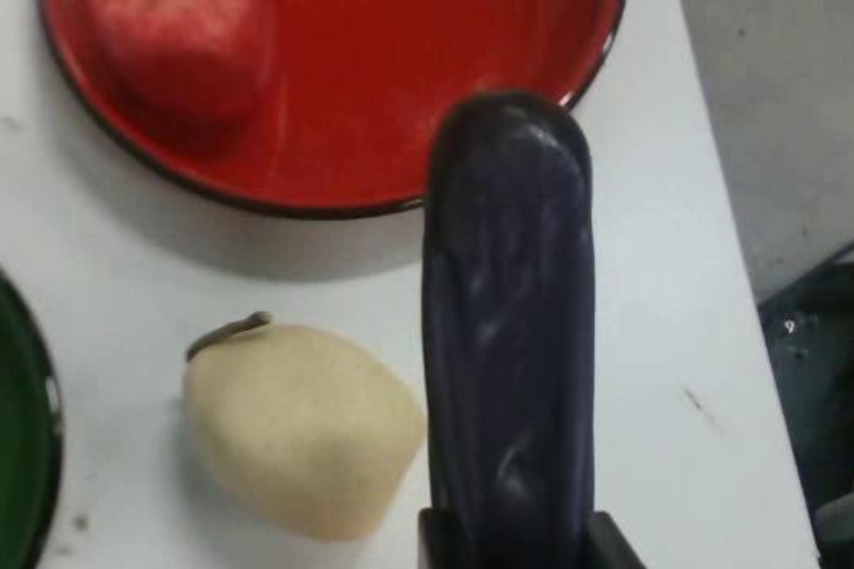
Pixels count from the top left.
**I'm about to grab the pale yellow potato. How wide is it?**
about 3.4 inches

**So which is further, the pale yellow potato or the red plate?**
the red plate

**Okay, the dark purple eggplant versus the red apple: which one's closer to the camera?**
the dark purple eggplant

